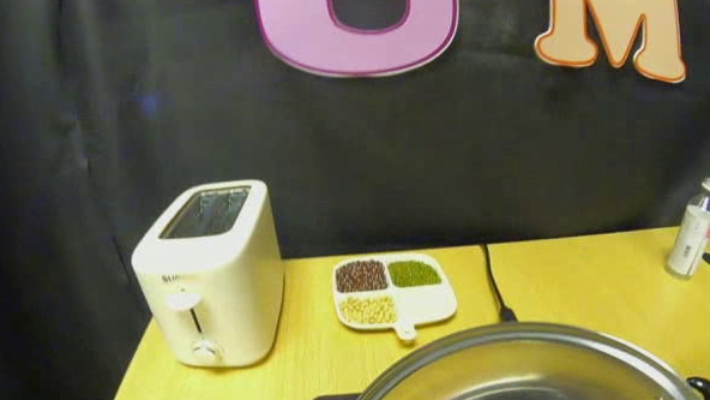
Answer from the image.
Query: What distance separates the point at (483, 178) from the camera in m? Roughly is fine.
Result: Around 0.56 m.
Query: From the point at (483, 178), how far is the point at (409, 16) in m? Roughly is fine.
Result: Around 0.29 m.
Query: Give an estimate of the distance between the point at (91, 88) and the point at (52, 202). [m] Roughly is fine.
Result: Around 0.21 m.
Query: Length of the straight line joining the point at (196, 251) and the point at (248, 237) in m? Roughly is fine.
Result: Around 0.05 m.
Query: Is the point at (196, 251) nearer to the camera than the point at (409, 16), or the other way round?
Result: The point at (196, 251).
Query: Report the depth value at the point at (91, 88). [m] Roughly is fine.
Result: Around 0.46 m.
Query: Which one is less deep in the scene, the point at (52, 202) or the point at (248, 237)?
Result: The point at (248, 237).
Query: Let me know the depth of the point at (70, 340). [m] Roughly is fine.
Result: Around 0.50 m.
